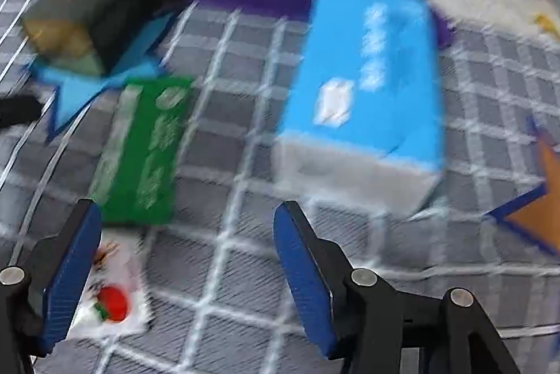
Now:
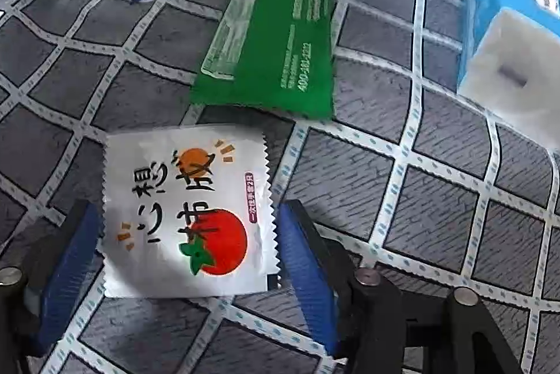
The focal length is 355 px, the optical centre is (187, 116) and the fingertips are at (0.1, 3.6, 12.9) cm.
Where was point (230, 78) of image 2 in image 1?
[106, 200]
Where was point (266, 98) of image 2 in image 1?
[127, 214]
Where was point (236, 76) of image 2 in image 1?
[110, 199]
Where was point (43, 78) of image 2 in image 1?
out of view
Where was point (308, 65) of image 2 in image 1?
[156, 186]
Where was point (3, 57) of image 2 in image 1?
out of view
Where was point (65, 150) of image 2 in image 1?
[11, 254]
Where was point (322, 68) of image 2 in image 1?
[166, 186]
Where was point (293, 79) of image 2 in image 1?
[144, 199]
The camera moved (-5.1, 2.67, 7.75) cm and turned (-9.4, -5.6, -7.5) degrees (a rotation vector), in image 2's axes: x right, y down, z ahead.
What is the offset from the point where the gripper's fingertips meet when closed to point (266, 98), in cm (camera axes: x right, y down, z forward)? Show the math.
In image 1: (127, 214)
Lens distortion: small
Corrected for the turn = (127, 214) rotated by (9.4, 5.6, 7.5) degrees = (155, 147)
Disparity in x = 155 - 266 = -111 px
Pixels from centre = 155 - 187 = -32 px
Depth = (focal length * move right - pixels from centre * move ahead) / disparity = (355 * (-5.1) - (-32) * 7.75) / (-111) = (-1810.5 - (-248)) / (-111) = -1562.5 / (-111) = 14.1 cm
Right of the camera = (x - centre x) * depth / focal length = (266 - 187) * 14.1 / 355 = 3.1 cm
Down from the camera = (y - centre y) * depth / focal length = (98 - 116) * 14.1 / 355 = -0.7 cm
Offset = (right, down, depth) - fingertips = (3.1, -0.7, 14.1) - (0.1, 3.6, 12.9) = (3.0, -4.3, 1.2) cm
Is that point where the fingertips would close? no
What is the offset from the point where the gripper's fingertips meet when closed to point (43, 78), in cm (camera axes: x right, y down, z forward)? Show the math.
In image 1: out of view, so can't triangulate
Depth by eye ~ 16.7 cm
Right of the camera ~ -7.2 cm
Down from the camera ~ -1.9 cm
Offset = (right, down, depth) - fingertips = (-7.2, -1.9, 16.7) - (0.1, 3.6, 12.9) = (-7.3, -5.5, 3.8) cm
Is that point where the fingertips would close? no
